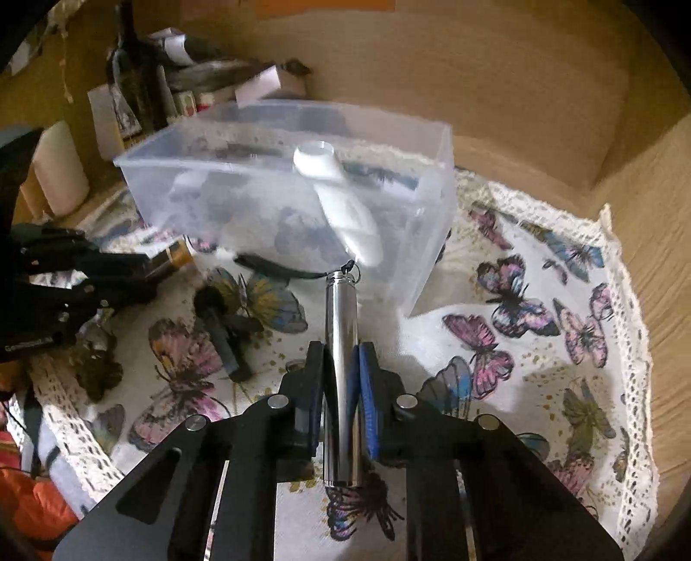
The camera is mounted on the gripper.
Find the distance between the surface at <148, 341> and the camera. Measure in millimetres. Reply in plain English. The camera sees the surface at <148, 341> at a depth of 134 mm.
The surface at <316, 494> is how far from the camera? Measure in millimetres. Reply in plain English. The surface at <316, 494> lies at roughly 93 mm from the camera.
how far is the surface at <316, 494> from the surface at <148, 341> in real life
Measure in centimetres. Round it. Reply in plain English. Measured in 3D, the distance from the surface at <148, 341> to the surface at <316, 494> is 13 cm.
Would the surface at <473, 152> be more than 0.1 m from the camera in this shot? Yes
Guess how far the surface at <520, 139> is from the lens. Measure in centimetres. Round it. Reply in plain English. In this image, the depth of the surface at <520, 139> is roughly 24 cm.
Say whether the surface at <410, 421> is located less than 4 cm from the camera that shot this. No
